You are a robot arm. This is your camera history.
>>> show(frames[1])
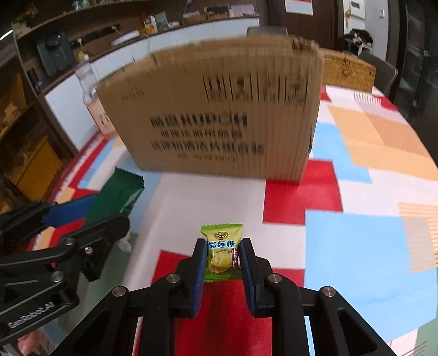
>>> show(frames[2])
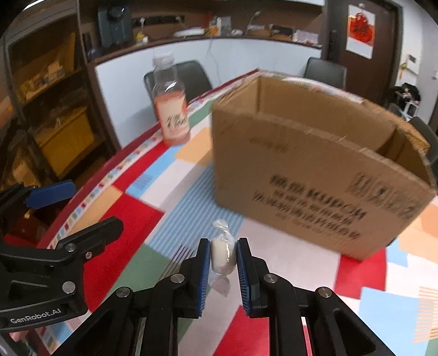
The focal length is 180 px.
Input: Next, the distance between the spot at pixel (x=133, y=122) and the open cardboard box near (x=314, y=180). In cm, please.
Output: About 103.6 cm
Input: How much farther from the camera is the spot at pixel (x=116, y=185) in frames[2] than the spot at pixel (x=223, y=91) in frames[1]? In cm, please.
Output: 16.4 cm
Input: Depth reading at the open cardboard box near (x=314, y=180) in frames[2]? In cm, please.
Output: About 14.3 cm
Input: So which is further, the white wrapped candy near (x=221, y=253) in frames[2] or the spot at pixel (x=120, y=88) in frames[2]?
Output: The spot at pixel (x=120, y=88) in frames[2]
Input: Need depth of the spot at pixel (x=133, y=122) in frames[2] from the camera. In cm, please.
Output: About 94.3 cm
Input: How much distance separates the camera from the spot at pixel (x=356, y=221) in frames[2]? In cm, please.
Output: About 14.1 cm
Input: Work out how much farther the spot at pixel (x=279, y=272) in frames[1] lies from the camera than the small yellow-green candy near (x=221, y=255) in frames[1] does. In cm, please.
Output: About 4.6 cm
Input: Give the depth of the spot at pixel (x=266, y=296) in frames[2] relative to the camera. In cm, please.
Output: About 6.6 cm
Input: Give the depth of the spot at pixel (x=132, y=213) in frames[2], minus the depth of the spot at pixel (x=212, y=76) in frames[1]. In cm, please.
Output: 12.9 cm
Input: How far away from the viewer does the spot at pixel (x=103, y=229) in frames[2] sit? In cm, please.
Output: About 9.0 cm
